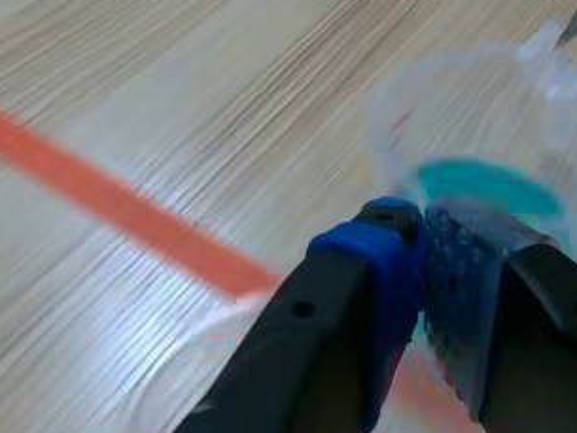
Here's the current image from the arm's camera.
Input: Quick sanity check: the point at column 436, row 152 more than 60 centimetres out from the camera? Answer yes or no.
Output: No.
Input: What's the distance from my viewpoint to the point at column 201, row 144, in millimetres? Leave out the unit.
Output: 354
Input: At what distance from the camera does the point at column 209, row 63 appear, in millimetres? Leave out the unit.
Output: 390
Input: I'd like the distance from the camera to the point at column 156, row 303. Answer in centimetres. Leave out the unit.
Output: 30.0
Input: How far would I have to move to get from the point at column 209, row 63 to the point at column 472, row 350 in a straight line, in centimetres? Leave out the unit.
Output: 31.8
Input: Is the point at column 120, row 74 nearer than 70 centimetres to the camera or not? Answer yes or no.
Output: Yes.
